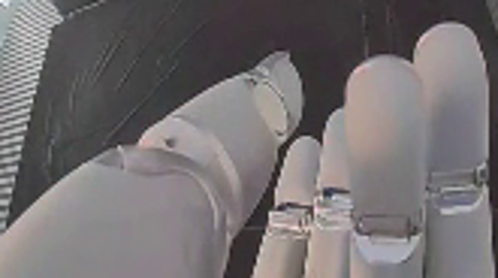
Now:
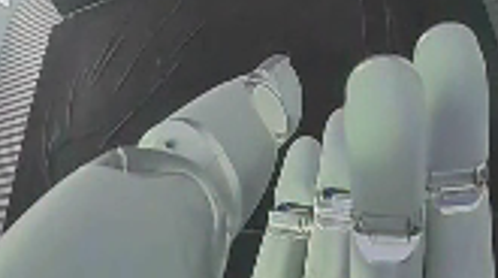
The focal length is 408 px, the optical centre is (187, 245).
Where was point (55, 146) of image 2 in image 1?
[57, 146]
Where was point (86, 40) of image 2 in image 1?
[86, 40]
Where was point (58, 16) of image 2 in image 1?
[59, 16]
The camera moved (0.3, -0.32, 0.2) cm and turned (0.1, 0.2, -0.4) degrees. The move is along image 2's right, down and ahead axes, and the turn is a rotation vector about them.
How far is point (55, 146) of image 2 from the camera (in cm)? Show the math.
In image 1: (57, 146)
Lens distortion: too large to triangulate
Depth ≈ 110.0 cm
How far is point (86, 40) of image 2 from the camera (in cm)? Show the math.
In image 1: (86, 40)
Lens distortion: too large to triangulate
Depth ≈ 120.6 cm
